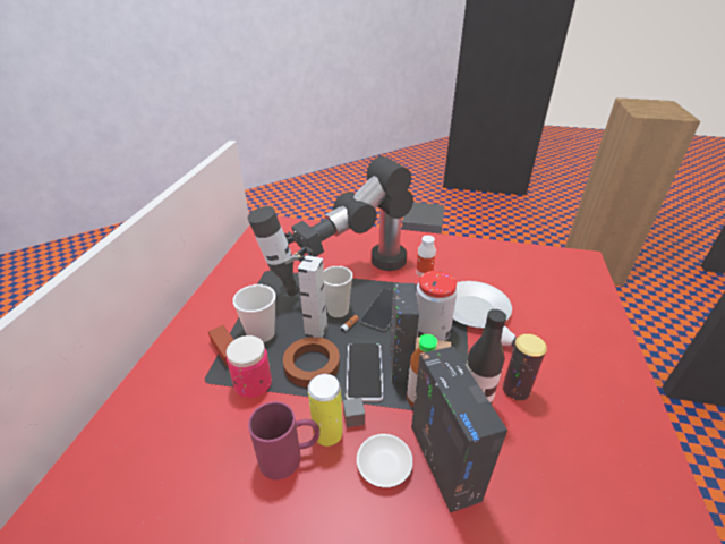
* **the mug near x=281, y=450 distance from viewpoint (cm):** 66.1
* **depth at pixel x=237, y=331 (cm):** 97.8
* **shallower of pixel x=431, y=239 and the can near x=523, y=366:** can near x=523, y=366
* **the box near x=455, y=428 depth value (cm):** 58.1
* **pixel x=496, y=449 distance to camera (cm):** 58.4
